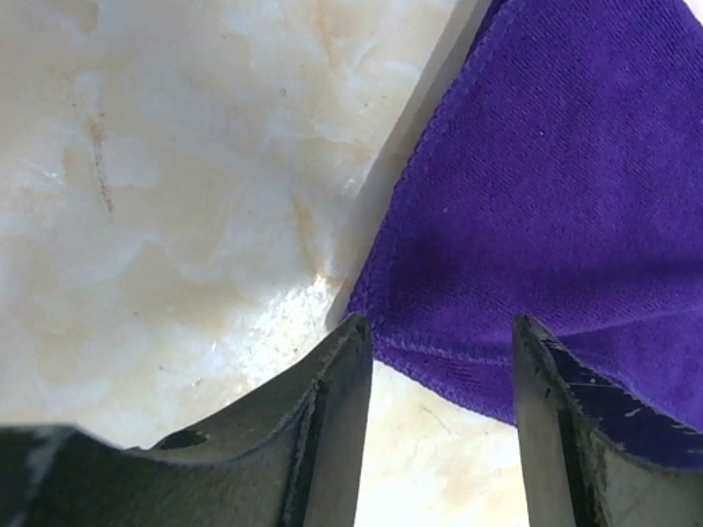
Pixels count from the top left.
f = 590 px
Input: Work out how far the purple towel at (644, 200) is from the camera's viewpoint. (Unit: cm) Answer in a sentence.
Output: The purple towel at (644, 200) is at a depth of 19.4 centimetres.
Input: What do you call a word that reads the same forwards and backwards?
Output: A palindrome
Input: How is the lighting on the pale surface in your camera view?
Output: It is bright, with a shiny patch of glare near the gripper's left finger.
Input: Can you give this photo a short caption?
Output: Gripper reaching toward folded fabric
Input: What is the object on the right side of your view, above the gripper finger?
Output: A purple cloth
